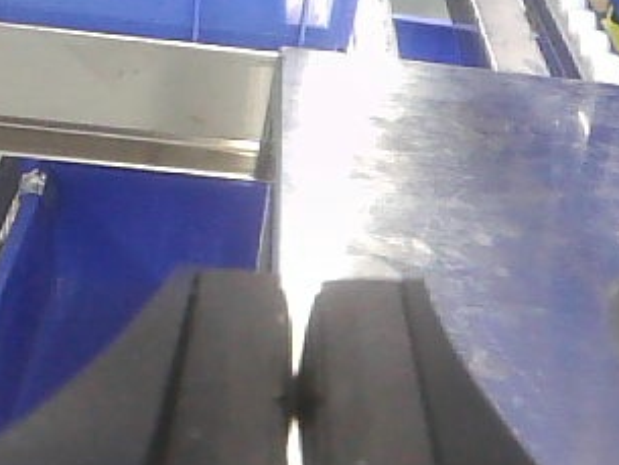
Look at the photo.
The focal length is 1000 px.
Input: Say whether the surface at (90, 441) sits closer to the lens than the surface at (15, 74) does. Reply YES or NO.
Output: YES
Input: What's the distance from my viewpoint to the surface at (270, 313), in millimetres? No need to be exact. Write numbers in words.
Output: one hundred twelve millimetres
Input: Compare the depth of the surface at (443, 124) and the surface at (195, 128). Which is farther?
Output: the surface at (195, 128)
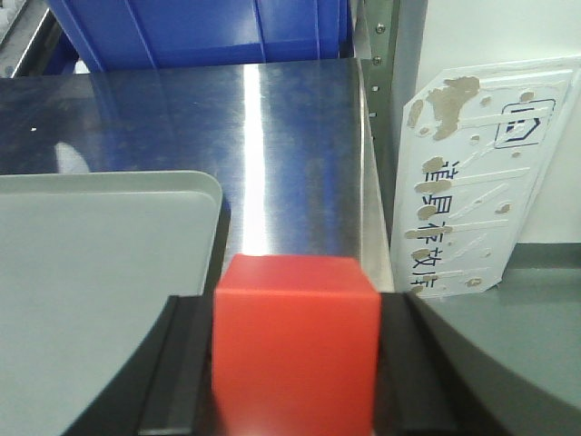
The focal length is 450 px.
Input: Say whether the surface at (212, 282) sits closer to the lens than the surface at (312, 37) does. Reply YES or NO.
Output: YES
Input: What's the distance from my viewpoint to the surface at (148, 354), in millimetres? No need to be exact. Write numbers in words.
Output: eighty-six millimetres
Input: Compare the depth of the surface at (86, 421) and the surface at (90, 116). Which is farther?
Output: the surface at (90, 116)
